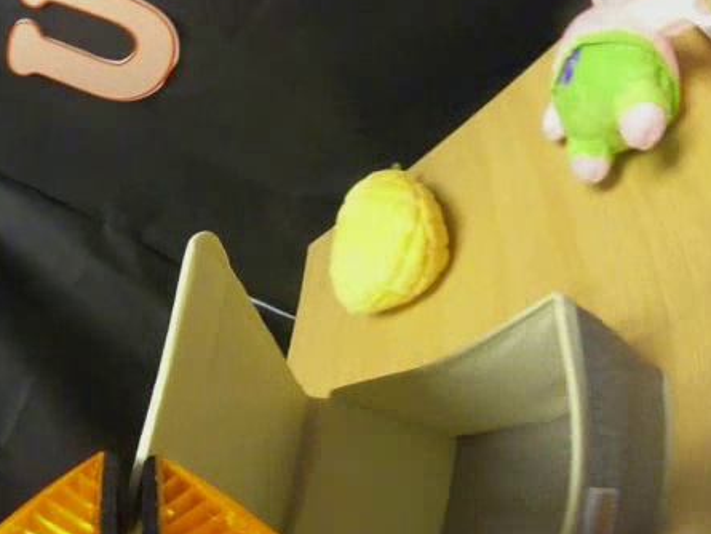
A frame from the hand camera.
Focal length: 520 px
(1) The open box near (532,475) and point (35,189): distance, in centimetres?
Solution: That's roughly 117.9 cm.
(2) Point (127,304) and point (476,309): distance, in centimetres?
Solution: That's roughly 78.4 cm.
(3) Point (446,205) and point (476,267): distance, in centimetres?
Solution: That's roughly 14.9 cm.
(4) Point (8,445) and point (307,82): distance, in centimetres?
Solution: That's roughly 92.4 cm.
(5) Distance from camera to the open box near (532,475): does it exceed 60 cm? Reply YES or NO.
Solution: NO
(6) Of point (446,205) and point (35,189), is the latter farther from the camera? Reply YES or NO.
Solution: YES
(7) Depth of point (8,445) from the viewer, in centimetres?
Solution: I'd estimate 78.0 cm.
